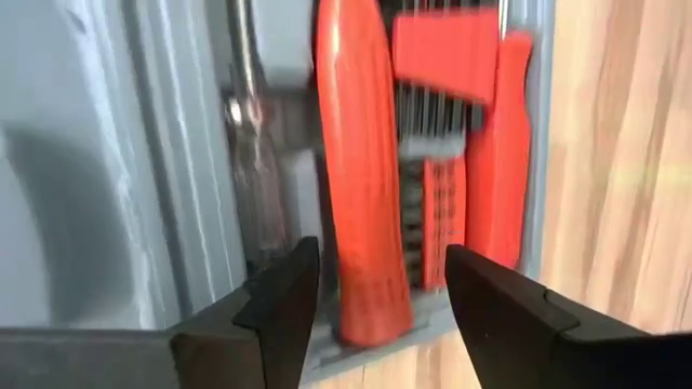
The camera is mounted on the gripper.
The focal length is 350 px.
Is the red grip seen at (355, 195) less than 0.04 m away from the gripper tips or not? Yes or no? yes
